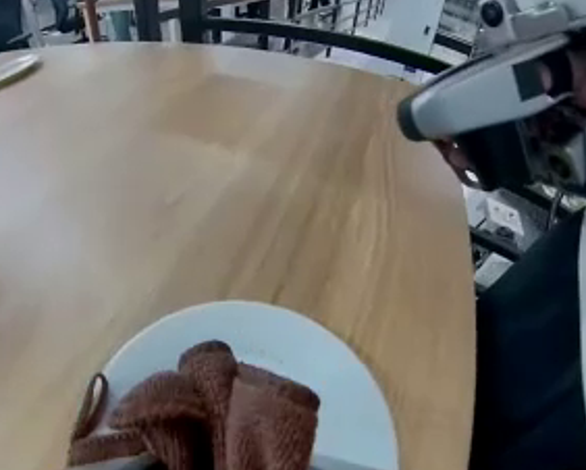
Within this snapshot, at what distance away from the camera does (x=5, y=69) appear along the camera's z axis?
0.491 m

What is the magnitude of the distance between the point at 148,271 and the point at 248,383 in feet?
0.453

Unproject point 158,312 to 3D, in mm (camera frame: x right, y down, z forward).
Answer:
(-81, 47, 175)

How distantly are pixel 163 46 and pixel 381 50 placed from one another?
0.445 meters

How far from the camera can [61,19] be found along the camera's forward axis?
272.4 cm

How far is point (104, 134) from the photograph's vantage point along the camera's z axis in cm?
31.6

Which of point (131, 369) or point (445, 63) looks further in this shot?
point (445, 63)

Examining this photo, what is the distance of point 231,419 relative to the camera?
0.079 metres

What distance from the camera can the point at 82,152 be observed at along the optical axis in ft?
0.943

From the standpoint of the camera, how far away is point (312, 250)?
0.235 metres

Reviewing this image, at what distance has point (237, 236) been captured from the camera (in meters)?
0.232

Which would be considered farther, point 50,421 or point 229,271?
point 229,271

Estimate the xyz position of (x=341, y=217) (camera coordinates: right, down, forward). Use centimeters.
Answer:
(4.0, -1.5, 26.7)

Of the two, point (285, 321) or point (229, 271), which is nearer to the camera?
point (285, 321)

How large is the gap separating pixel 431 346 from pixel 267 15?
304.0 centimetres

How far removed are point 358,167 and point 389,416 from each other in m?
0.241

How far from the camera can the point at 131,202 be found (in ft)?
0.792

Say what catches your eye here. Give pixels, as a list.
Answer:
- brown cloth (223, 462)
